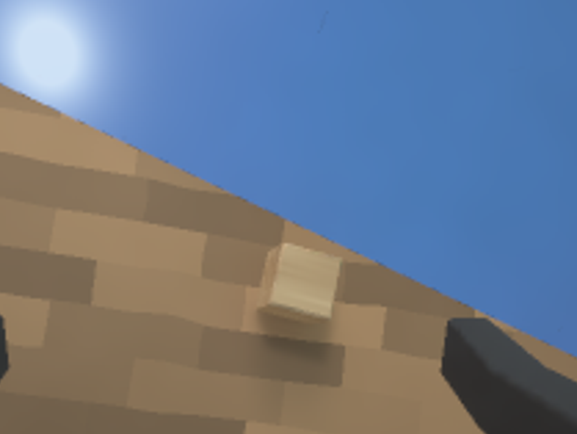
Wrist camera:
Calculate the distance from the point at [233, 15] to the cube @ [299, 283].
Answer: approx. 9.7 cm
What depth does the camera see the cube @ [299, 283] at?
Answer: approx. 18.4 cm
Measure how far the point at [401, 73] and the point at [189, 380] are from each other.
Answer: approx. 13.0 cm
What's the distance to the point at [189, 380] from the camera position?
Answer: approx. 18.7 cm
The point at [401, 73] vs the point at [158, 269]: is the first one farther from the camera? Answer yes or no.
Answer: yes
